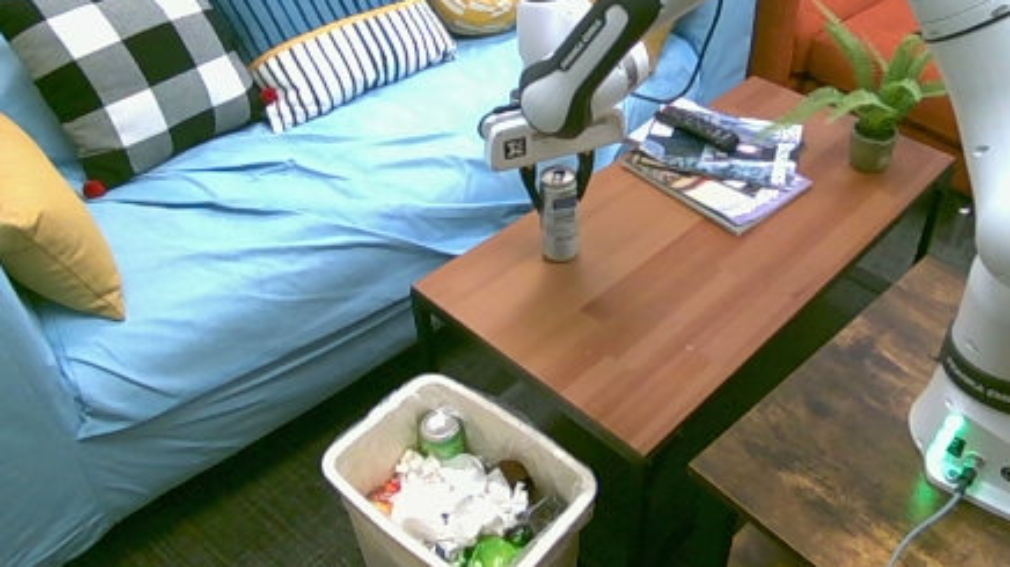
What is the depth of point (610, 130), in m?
1.28
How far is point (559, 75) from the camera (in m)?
1.03
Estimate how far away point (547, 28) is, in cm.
112.2
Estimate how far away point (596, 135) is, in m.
1.28
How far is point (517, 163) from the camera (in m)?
1.26
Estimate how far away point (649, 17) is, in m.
0.94
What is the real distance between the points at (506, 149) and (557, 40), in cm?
18.2
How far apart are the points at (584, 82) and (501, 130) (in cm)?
23.1
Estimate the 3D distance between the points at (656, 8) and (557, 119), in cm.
19.0
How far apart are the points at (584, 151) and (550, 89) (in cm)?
26.5
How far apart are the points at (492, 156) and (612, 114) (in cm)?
17.4
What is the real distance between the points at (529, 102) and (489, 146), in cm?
17.7
